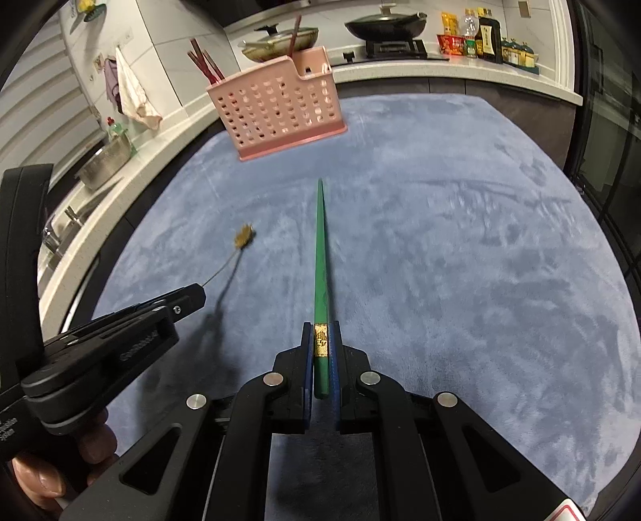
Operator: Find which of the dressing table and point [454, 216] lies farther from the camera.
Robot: not in the image
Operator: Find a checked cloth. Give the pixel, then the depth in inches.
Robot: not visible
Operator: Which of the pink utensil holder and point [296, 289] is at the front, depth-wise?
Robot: point [296, 289]
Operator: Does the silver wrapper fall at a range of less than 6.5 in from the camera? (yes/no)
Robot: no silver wrapper visible
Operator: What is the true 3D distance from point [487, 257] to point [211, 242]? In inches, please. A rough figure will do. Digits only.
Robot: 11
